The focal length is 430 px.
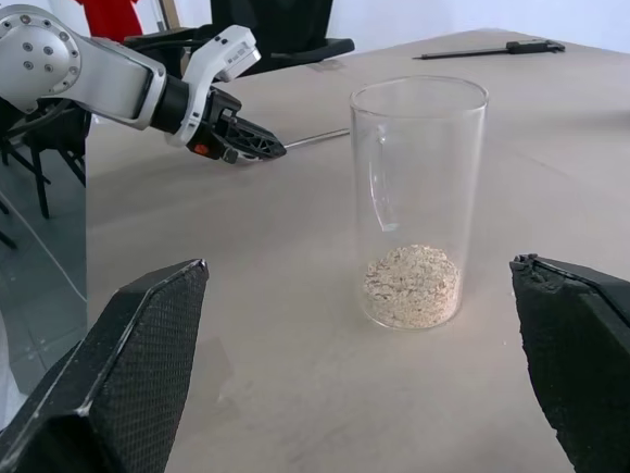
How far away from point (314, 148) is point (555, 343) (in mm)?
392

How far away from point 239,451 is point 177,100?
28.7 centimetres

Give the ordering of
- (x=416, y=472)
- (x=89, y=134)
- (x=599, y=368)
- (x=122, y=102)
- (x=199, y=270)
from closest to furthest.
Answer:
(x=599, y=368)
(x=199, y=270)
(x=416, y=472)
(x=122, y=102)
(x=89, y=134)

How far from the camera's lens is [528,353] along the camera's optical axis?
9.0cm

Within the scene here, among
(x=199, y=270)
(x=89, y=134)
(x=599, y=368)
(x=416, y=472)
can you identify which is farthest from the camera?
(x=89, y=134)

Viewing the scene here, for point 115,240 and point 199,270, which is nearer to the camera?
point 199,270

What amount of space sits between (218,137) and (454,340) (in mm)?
283

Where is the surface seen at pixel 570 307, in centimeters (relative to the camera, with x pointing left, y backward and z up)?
(-4.5, -7.4, -1.2)

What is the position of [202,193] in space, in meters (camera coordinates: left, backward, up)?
(0.106, -0.406, 0.041)

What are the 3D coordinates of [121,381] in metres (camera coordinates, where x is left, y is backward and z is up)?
(0.028, -0.061, -0.021)

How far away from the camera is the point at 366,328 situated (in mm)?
242

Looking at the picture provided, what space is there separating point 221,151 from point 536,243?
287 mm

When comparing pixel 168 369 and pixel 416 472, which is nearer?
pixel 168 369

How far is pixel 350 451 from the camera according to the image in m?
0.185

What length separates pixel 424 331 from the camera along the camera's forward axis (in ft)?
0.770

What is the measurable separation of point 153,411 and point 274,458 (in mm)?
137

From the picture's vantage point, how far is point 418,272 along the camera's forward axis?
0.226 m

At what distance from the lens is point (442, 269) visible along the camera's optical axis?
0.750ft

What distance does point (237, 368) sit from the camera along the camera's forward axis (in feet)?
0.757

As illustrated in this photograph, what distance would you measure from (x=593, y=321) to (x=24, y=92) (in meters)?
0.365

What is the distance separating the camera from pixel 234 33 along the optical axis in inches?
14.65

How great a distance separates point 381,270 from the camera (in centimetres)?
23.3
